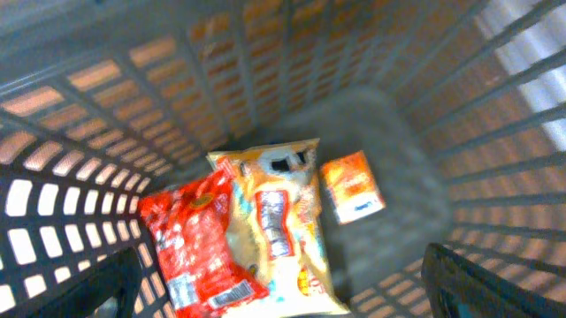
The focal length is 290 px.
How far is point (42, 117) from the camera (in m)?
0.178
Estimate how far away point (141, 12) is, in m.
0.148
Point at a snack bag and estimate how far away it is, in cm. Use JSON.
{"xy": [347, 172], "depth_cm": 34.2}
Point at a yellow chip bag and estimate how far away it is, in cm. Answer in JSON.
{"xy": [276, 208], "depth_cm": 31.8}
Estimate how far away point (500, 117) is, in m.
0.260
